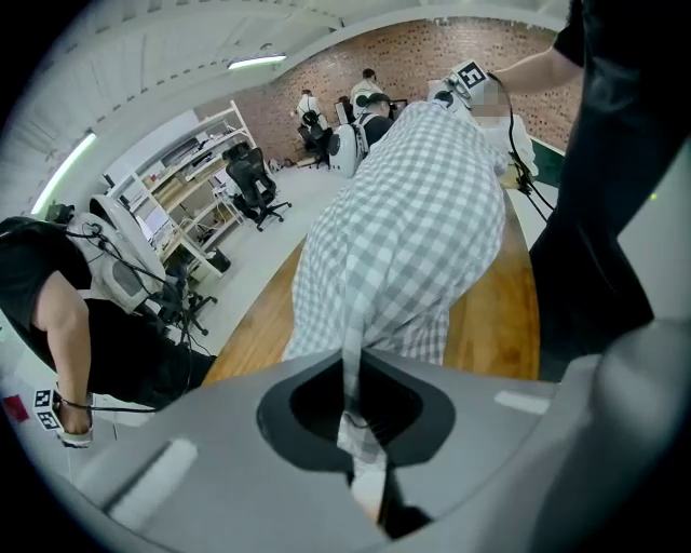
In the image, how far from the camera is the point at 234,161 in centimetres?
159.9
